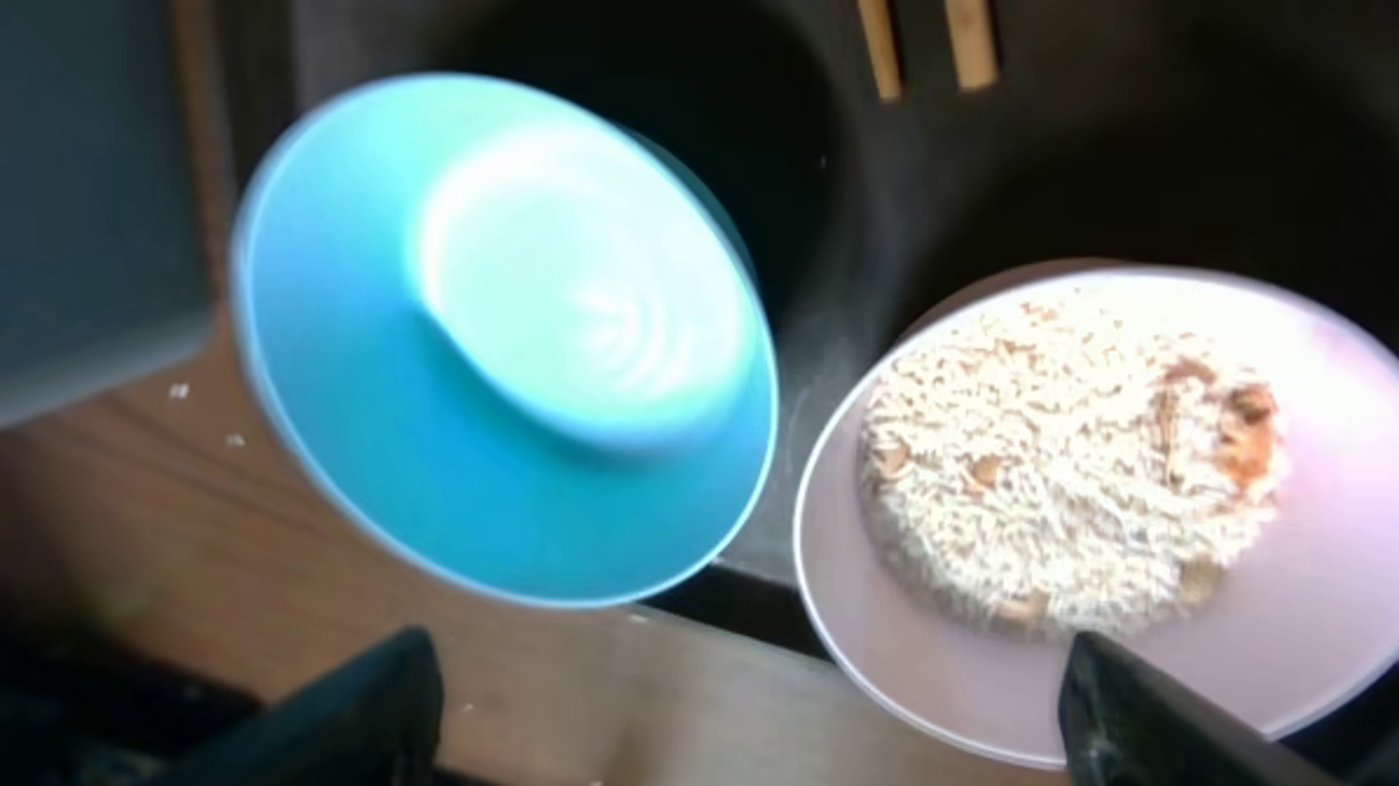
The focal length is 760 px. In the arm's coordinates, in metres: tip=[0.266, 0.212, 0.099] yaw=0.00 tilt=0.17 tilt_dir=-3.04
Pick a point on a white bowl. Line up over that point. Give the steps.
White bowl: at (1313, 621)
Going straight down, the gripper lands at: (816, 374)
Gap right in the picture ≈ 0.110 m
Gap up in the picture ≈ -0.035 m
Picture right, in the arm's axes = (cos(yaw), sin(yaw)) = (cos(0.00), sin(0.00)) = (1.000, 0.000)
Picture up, in the arm's axes = (-sin(yaw), cos(yaw)) = (0.000, 1.000)
Move = gap right * picture right + gap up * picture up = 0.110 * (1.000, 0.000) + (-0.035) * (0.000, 1.000) = (0.110, -0.035) m
Target = tip + move = (0.266, 0.212) + (0.110, -0.035) = (0.376, 0.177) m
Distance to move = sqrt(0.110^2 + (-0.035)^2) = 0.115 m
Lined up before moving (within 0.02 m)? 0.115 >= 0.02, so no
